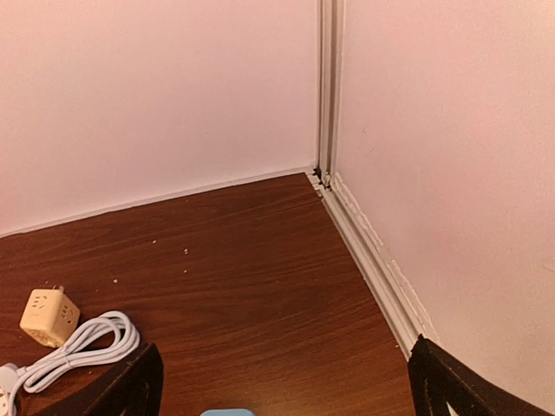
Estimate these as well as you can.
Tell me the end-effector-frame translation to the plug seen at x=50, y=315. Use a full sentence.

In the end effector's own frame, reaching the plug seen at x=50, y=315 takes a move of 27.0 cm to the left, 13.0 cm down and 11.6 cm forward.

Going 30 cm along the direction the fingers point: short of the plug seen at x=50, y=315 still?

No

